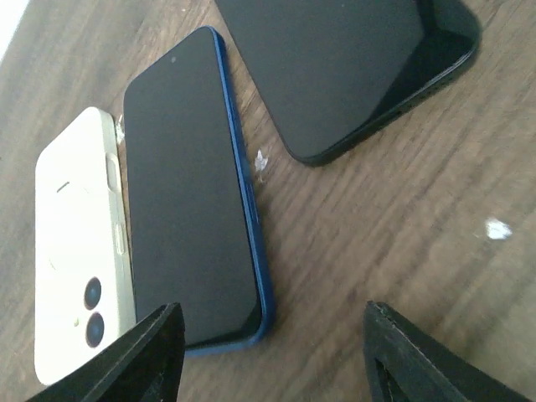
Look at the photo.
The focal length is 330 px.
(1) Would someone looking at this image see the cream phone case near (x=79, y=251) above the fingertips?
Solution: Yes.
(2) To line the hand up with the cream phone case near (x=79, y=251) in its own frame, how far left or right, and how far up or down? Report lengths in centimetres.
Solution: Aligning the claw with the cream phone case near (x=79, y=251) in the end effector's frame takes 10.5 cm to the left and 2.6 cm down.
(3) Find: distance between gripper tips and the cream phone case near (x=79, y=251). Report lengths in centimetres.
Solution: Looks like 13.3 cm.
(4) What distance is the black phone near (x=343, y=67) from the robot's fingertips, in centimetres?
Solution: 9.0 cm away.
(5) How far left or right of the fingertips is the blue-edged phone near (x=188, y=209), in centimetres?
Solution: For the blue-edged phone near (x=188, y=209): 3.7 cm to the left.
